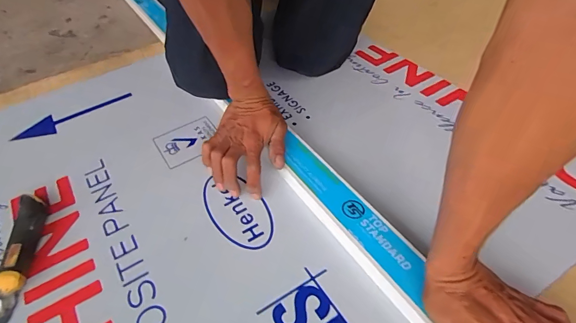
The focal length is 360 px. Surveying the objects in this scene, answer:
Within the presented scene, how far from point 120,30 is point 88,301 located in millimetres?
604

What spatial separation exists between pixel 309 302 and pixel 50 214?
1.120ft

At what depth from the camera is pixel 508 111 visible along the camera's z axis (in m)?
0.222

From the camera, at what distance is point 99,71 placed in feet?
2.129

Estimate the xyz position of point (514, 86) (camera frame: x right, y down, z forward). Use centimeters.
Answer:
(12.1, -4.2, 21.3)

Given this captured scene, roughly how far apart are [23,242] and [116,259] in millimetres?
114

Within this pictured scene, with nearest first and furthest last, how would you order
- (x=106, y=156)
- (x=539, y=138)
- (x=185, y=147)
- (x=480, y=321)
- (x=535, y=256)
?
(x=539, y=138) → (x=480, y=321) → (x=535, y=256) → (x=185, y=147) → (x=106, y=156)

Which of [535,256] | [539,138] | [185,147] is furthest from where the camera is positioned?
[185,147]

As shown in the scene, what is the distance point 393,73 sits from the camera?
64.4 centimetres

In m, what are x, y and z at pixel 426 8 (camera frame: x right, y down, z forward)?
(0.290, -0.332, 0.807)

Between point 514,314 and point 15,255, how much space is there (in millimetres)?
499

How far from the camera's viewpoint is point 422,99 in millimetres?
599

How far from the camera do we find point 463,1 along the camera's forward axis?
0.831 metres

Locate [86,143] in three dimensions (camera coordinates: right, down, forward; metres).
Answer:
(-0.351, -0.031, 0.575)

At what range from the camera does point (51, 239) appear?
408mm

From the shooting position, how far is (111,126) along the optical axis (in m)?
0.615

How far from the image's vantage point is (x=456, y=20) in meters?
0.778

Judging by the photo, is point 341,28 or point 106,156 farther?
point 106,156

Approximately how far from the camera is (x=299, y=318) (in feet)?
1.209

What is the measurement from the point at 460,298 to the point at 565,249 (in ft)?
0.597

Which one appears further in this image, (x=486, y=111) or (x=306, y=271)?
(x=306, y=271)

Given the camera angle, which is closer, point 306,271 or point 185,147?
point 306,271

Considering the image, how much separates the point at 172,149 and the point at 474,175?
0.390m
